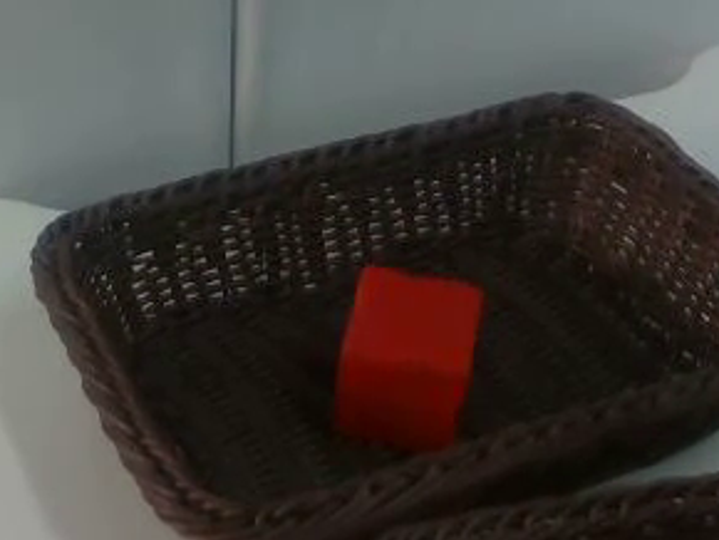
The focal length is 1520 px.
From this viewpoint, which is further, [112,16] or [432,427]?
[112,16]

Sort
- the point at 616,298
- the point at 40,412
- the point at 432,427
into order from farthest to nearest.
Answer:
the point at 616,298, the point at 40,412, the point at 432,427

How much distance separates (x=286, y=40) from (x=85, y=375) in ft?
0.861

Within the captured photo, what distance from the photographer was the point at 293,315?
2.159ft

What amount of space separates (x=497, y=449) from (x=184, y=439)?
0.131 m

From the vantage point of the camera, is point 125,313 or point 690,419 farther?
point 125,313

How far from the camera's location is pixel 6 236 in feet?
2.318

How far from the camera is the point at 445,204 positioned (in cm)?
69.1

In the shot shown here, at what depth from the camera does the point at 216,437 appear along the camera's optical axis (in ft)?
1.958

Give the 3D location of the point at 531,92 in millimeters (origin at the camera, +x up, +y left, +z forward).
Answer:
(98, -95, 848)

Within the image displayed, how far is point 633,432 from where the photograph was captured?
22.07 inches

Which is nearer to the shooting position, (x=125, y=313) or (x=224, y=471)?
(x=224, y=471)

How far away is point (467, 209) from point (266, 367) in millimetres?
130

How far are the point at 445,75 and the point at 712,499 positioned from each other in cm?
34.0

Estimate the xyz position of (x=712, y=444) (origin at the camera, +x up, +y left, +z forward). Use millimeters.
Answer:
(-72, -144, 640)

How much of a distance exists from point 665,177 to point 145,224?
229 millimetres

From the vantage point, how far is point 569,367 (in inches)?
25.43

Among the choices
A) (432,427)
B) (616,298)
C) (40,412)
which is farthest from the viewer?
(616,298)

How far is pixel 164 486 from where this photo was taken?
0.504 meters

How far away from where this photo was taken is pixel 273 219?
0.651m

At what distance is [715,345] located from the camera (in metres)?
0.648

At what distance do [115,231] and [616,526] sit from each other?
0.764ft

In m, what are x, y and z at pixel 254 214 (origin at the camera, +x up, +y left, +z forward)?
(0.024, 0.045, 0.646)
